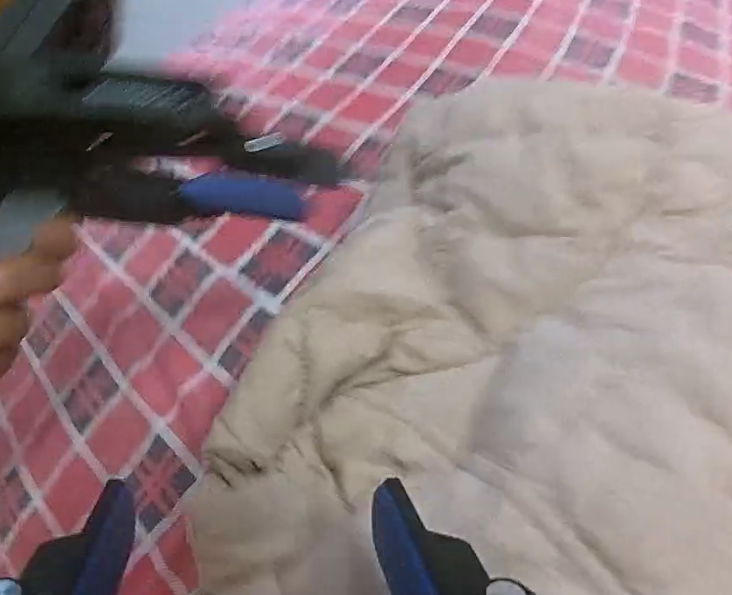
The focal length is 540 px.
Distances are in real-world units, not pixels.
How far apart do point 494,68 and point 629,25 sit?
0.147 m

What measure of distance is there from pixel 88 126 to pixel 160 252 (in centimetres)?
23.5

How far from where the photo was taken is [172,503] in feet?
0.851

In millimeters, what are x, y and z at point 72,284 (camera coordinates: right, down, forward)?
(-238, -15, 394)

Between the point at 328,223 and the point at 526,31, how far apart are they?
0.259m

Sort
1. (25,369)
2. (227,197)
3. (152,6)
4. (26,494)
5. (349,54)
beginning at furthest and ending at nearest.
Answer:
(152,6) → (349,54) → (25,369) → (26,494) → (227,197)

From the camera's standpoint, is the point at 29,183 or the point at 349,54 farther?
the point at 349,54

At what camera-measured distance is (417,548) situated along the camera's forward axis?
0.094 meters

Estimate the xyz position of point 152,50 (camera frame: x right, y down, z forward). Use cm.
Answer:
(-49.4, -63.3, 115.8)

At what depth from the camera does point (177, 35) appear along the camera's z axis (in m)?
1.190

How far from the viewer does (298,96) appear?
435 millimetres

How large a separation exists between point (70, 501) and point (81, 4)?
278mm

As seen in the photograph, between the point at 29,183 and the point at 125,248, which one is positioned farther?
the point at 125,248

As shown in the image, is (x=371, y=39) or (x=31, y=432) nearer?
(x=31, y=432)

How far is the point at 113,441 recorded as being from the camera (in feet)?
0.970

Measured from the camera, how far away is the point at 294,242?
1.129 feet

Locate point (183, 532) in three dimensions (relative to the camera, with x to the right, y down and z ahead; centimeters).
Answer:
(-9.1, 12.0, 24.4)

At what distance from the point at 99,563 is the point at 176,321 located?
0.269 metres

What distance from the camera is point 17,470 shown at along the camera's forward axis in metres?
0.295

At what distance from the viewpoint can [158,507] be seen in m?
0.261

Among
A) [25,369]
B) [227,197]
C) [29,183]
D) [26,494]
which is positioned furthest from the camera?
[25,369]

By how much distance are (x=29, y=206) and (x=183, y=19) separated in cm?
125.2

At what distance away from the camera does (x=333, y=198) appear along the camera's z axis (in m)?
0.354
